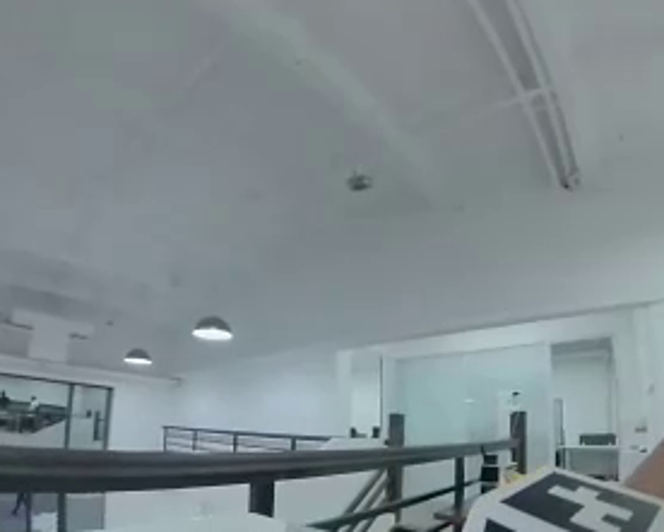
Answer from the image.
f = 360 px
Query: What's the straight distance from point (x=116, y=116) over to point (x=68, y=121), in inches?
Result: Looks like 18.2in.
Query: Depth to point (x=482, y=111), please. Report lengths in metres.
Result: Its depth is about 2.856m.
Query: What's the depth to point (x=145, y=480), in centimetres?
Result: About 58.5cm from the camera.
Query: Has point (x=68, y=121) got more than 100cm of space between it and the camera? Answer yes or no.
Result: Yes
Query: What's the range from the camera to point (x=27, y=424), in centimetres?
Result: Roughly 446.6cm from the viewpoint.
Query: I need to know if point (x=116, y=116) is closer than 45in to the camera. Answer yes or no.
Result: No
